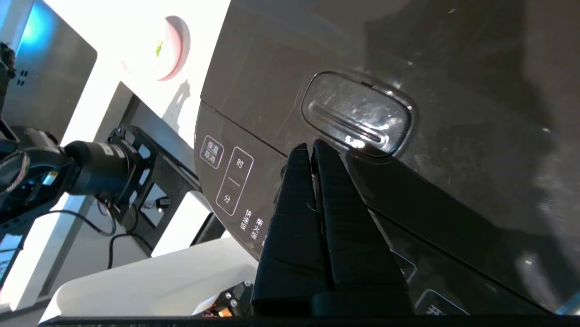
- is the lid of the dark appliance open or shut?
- the lid is shut.
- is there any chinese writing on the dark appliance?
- yes, there is
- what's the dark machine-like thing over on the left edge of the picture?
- a black robot arm
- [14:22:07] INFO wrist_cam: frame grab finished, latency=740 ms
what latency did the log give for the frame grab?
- 740 ms
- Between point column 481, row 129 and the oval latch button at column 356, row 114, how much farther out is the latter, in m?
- about 0.027 meters
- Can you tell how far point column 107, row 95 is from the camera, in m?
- about 0.604 meters
